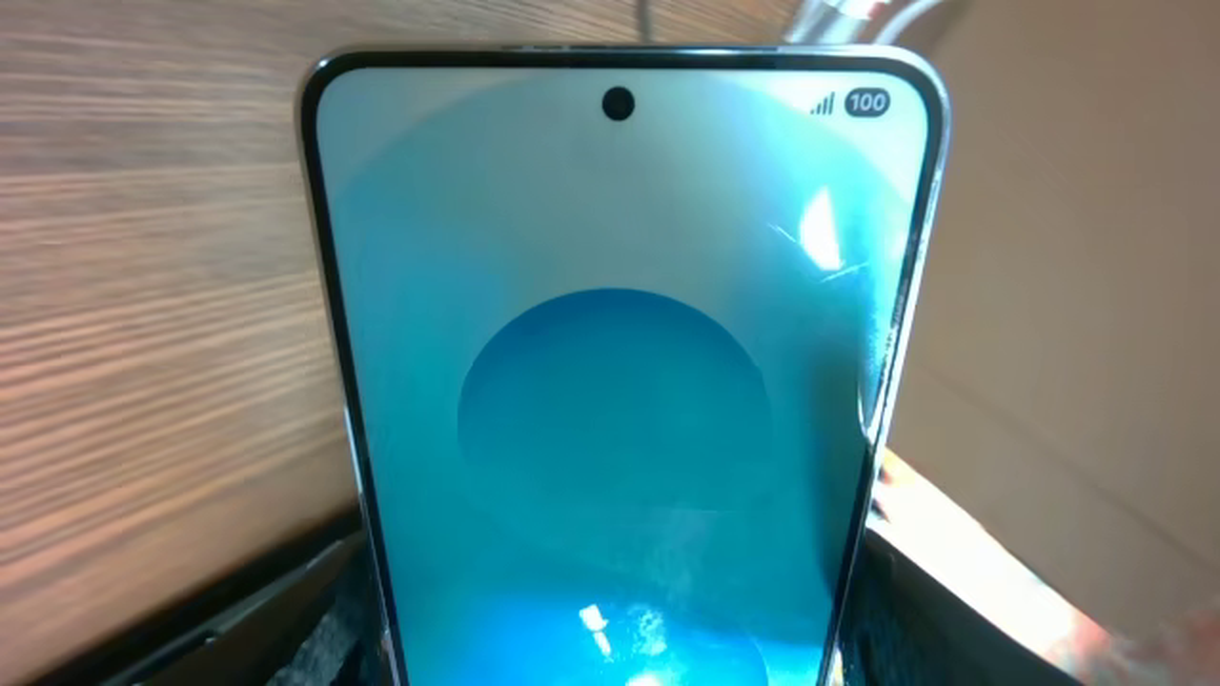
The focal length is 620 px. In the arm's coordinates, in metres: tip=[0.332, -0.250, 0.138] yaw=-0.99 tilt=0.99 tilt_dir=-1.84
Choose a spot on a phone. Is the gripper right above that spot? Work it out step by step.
Phone: pixel (620, 220)
Where the gripper would land: (605, 563)
Offset right in the picture ≈ 0.024 m
Offset up in the picture ≈ 0.043 m
Picture right, in the arm's axes = (cos(yaw), sin(yaw)) = (cos(-0.99), sin(-0.99)) = (0.549, -0.836)
Picture up, in the arm's axes = (-sin(yaw), cos(yaw)) = (0.836, 0.549)
Move = offset right × picture right + offset up × picture up = 0.024 × (0.549, -0.836) + 0.043 × (0.836, 0.549) = (0.049, 0.004) m
Goal = tip + move = (0.332, -0.250) + (0.049, 0.004) = (0.381, -0.246) m
Length of the move = √(0.049² + 0.004²) = 0.049 m
Lined up (within 0.02 m)? 0.049 ≥ 0.02, so no
